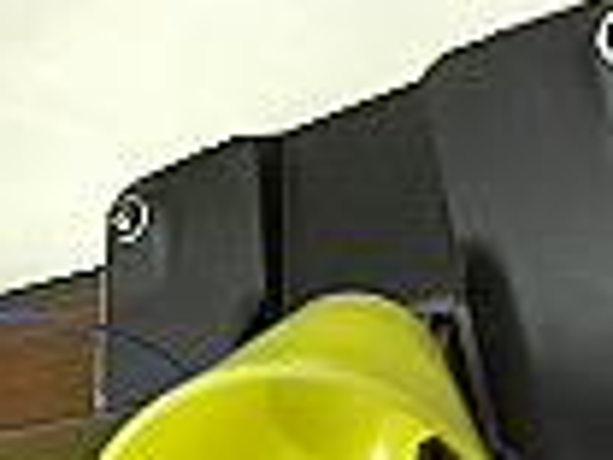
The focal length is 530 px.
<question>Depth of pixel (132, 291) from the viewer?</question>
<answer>62.7 cm, roughly.</answer>
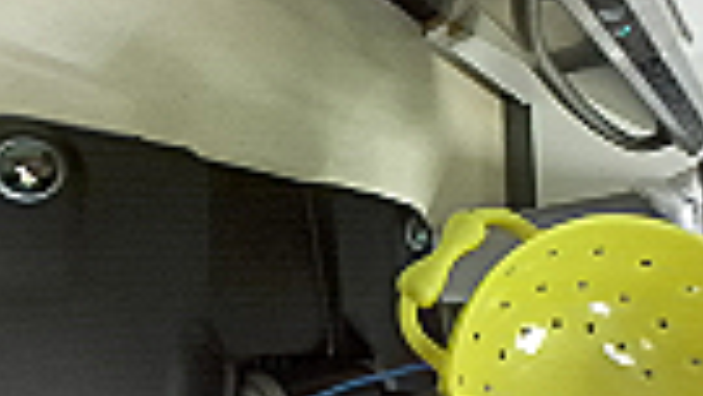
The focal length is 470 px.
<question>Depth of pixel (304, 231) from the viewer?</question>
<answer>66.9 cm, roughly.</answer>
